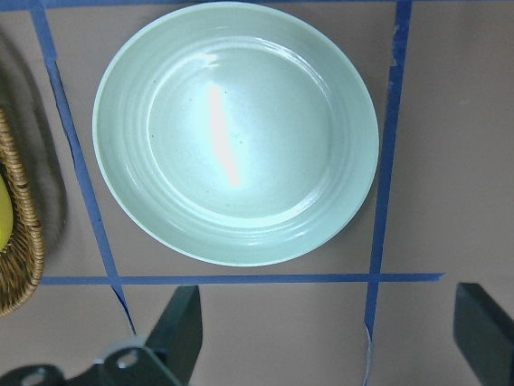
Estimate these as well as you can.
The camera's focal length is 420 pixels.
- lateral offset of the glossy plate seen at (236,130) from the gripper fingers? Reply in plain English.
- Something like 5.8 cm to the left.
- up or down, end-effector frame, gripper line to the glossy plate seen at (236,130), how far
Reply in plain English.
- Nudge it 5.1 cm up.
- Distance the end effector must still advance to draw even with the glossy plate seen at (236,130)? Reply in plain English.
- 15.8 cm along the approach axis.
